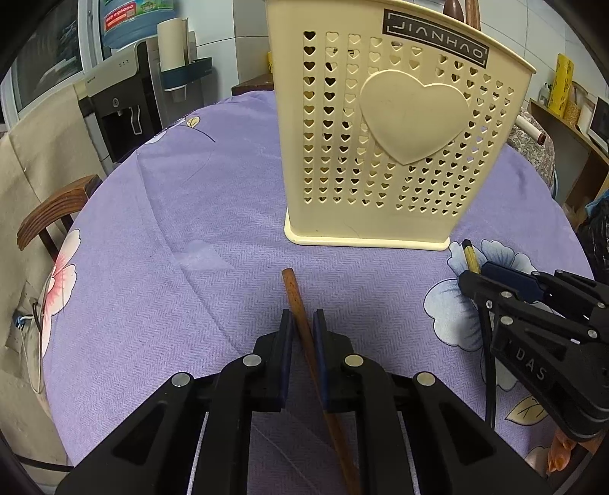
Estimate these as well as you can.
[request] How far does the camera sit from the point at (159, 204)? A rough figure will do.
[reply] 20 centimetres
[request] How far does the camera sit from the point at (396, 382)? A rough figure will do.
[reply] 7 centimetres
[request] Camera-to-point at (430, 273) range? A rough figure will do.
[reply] 15 centimetres
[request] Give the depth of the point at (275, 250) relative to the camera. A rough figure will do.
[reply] 16 centimetres
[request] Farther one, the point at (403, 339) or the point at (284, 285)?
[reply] the point at (284, 285)
